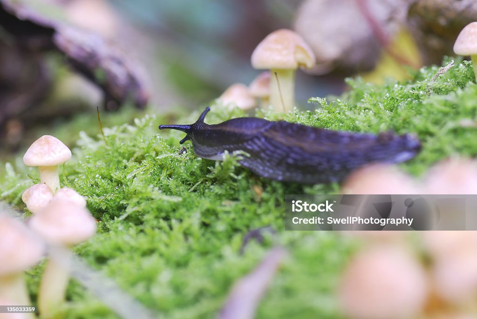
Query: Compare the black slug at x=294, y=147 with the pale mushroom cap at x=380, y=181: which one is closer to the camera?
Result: pale mushroom cap
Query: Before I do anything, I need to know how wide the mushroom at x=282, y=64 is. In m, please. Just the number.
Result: 0.025
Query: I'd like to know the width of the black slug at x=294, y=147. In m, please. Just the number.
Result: 0.016
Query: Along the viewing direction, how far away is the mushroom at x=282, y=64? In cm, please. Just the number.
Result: 23.1
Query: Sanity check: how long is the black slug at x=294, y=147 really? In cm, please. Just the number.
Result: 7.4
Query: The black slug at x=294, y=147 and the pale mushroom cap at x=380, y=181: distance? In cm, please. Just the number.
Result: 3.3
